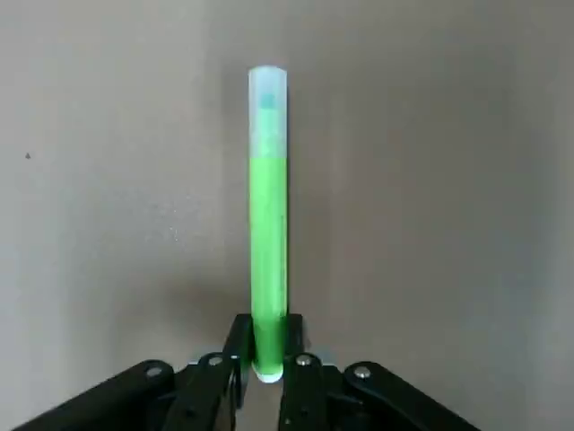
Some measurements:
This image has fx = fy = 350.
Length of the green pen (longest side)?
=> Approximately 0.127 metres.
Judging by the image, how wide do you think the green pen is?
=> Approximately 0.016 metres.
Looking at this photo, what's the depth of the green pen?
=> Approximately 0.138 metres.
